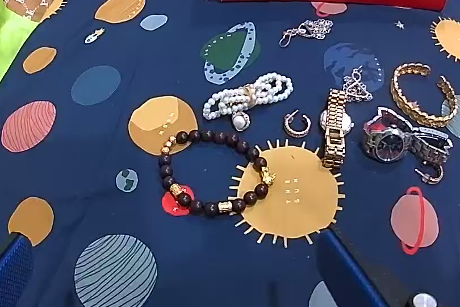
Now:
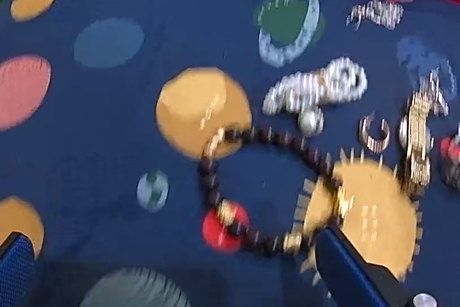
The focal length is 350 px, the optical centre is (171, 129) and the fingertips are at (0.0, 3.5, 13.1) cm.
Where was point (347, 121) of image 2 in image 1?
[274, 118]
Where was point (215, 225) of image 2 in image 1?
[170, 200]
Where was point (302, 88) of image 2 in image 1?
[231, 98]
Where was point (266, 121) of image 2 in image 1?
[207, 125]
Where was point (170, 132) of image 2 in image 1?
[138, 139]
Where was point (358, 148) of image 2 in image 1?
[283, 137]
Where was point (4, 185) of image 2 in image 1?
[26, 188]
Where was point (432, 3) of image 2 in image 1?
[365, 10]
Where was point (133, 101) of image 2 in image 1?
[112, 124]
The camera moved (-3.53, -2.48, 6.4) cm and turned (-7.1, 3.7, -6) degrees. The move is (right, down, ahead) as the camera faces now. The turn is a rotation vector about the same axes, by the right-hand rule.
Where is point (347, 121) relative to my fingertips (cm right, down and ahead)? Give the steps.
Same point in image 1: (274, 118)
Lens distortion: too large to triangulate
Depth by eye: about 16.3 cm
Right of the camera: about 9.0 cm
Down from the camera: about -0.4 cm
From the fingertips = (right, down, depth) - fingertips = (9.0, -0.4, 16.3) - (0.0, 3.5, 13.1) = (9.0, -3.9, 3.2) cm
Would the fingertips close on that exact spot? no
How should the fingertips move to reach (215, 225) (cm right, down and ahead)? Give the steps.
Same point in image 1: (170, 200)
Lens distortion: small
Corrected for the turn = (170, 200) rotated by (7.1, -3.7, 6) degrees = (143, 154)
Disparity in x = 143 - 215 = -72 px
Pixels from centre = 143 - 171 = -28 px
Depth = (focal length * move right - pixels from centre * move ahead) / disparity = (350 * (-3.53) - (-28) * 6.4) / (-72) = (-1235.5 - (-179.2)) / (-72) = -1056.3 / (-72) = 14.7 cm
Right of the camera = (x - centre x) * depth / focal length = (215 - 171) * 14.7 / 350 = 1.8 cm
Down from the camera = (y - centre y) * depth / focal length = (225 - 129) * 14.7 / 350 = 4.0 cm
From the fingertips = (right, down, depth) - fingertips = (1.8, 4.0, 14.7) - (0.0, 3.5, 13.1) = (1.8, 0.5, 1.6) cm
Would the fingertips close on that exact spot? maybe
